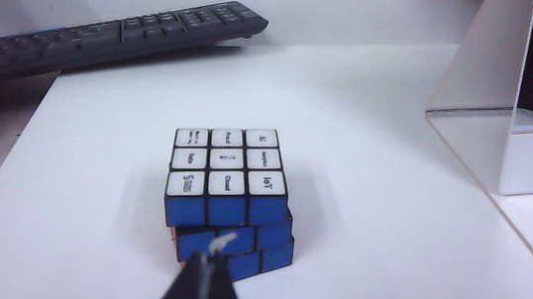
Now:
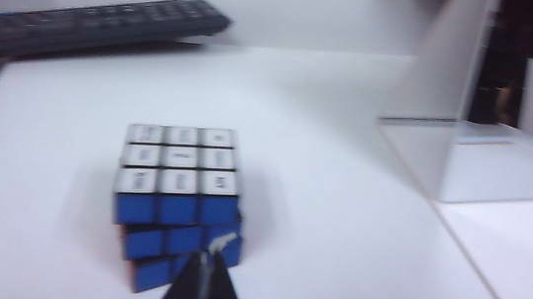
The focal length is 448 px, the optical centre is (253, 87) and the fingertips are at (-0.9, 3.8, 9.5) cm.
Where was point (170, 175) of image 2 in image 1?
[218, 177]
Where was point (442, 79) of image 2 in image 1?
[491, 66]
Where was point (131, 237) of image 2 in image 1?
[181, 239]
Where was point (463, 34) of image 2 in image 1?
[510, 17]
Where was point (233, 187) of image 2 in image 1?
[281, 187]
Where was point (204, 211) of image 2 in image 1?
[253, 211]
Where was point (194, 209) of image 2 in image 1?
[243, 210]
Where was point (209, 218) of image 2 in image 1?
[258, 218]
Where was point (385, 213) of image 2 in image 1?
[440, 208]
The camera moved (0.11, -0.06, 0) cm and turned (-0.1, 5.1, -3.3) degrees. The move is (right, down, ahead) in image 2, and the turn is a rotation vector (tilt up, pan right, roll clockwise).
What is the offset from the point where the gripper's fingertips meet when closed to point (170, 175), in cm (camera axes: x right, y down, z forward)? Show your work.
Same point in image 1: (218, 177)
Lens distortion: small
Corrected for the turn = (218, 177) rotated by (0.1, -5.1, 3.3) degrees = (172, 174)
Parallax in x = 172 - 170 = 2 px, too small to triangulate
Estimated depth ≈ 21.6 cm
Right of the camera = (x - centre x) · depth / focal length = (170 - 253) · 21.6 / 448 = -4.0 cm
Down from the camera = (y - centre y) · depth / focal length = (175 - 87) · 21.6 / 448 = 4.2 cm
Offset = (right, down, depth) - fingertips = (-4.0, 4.2, 21.6) - (-0.9, 3.8, 9.5) = (-3.1, 0.4, 12.1) cm
Would the fingertips close on that exact spot? no
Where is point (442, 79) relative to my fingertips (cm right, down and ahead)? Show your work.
Same point in image 1: (491, 66)
Lens distortion: small
Corrected for the turn = (491, 66) rotated by (0.1, -5.1, 3.3) degrees = (443, 78)
Parallax in x = 443 - 442 = 1 px, too small to triangulate
Estimated depth ≈ 31.6 cm
Right of the camera = (x - centre x) · depth / focal length = (442 - 253) · 31.6 / 448 = 13.3 cm
Down from the camera = (y - centre y) · depth / focal length = (79 - 87) · 31.6 / 448 = -0.6 cm
Offset = (right, down, depth) - fingertips = (13.3, -0.6, 31.6) - (-0.9, 3.8, 9.5) = (14.2, -4.4, 22.1) cm
Would the fingertips close on that exact spot? no
